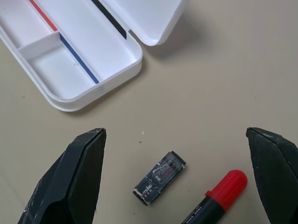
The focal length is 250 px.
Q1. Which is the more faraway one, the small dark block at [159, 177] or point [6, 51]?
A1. Point [6, 51]

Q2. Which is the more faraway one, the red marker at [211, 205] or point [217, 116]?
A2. Point [217, 116]

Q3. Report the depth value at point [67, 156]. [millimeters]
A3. Approx. 96 millimeters

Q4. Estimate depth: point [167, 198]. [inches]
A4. Approx. 7.4 inches

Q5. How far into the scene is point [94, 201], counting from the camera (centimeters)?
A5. Approx. 10.5 centimeters

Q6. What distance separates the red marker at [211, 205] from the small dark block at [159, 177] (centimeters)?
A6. Approx. 4.3 centimeters

